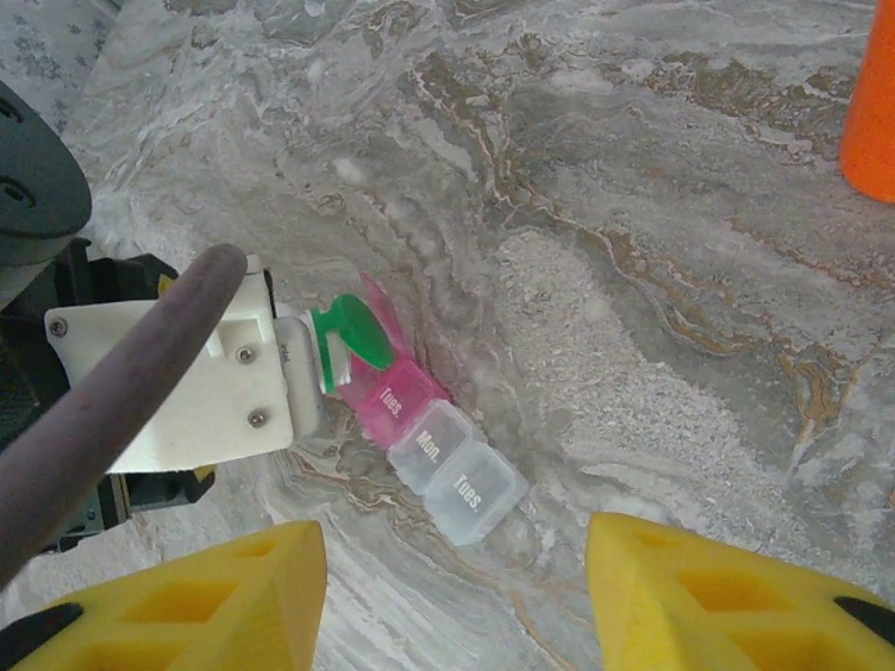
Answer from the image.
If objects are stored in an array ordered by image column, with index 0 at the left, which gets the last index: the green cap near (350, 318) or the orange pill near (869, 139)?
The orange pill
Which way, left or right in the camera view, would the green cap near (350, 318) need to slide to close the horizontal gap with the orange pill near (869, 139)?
Right
